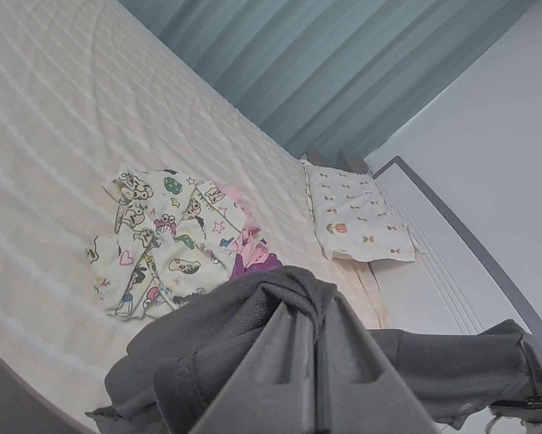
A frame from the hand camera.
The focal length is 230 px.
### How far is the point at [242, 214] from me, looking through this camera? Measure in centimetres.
48.7 cm

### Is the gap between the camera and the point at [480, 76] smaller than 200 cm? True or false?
true

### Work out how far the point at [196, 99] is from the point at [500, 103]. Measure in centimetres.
153.0 cm

